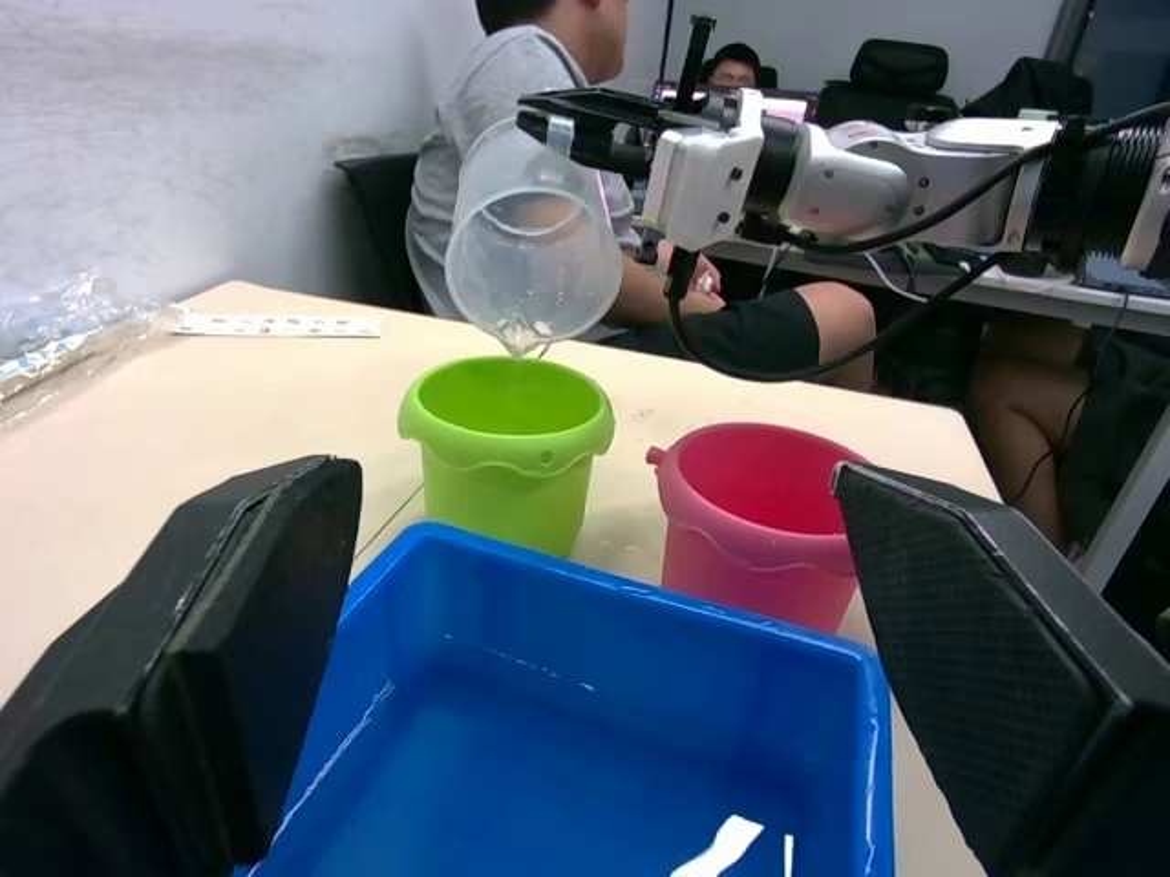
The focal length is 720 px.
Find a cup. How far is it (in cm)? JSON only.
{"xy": [534, 240], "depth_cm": 41.2}
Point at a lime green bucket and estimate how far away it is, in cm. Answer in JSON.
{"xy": [507, 444], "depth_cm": 36.0}
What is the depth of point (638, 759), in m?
0.296
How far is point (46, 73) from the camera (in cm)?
61.2
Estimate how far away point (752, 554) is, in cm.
30.7
